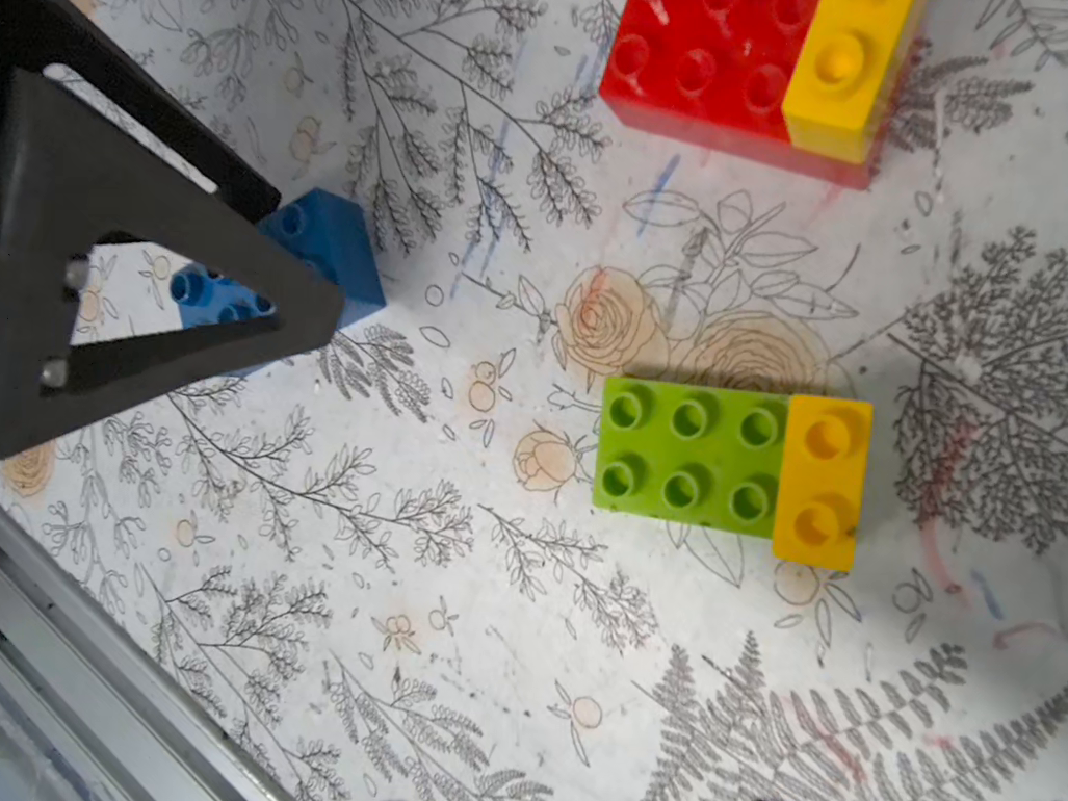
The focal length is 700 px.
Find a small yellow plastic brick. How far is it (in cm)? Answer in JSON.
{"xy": [868, 11], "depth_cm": 12.6}
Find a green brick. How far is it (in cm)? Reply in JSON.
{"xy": [687, 458], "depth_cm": 16.9}
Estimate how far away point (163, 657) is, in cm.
25.8
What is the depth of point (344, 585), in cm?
22.4
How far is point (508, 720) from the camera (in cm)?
20.2
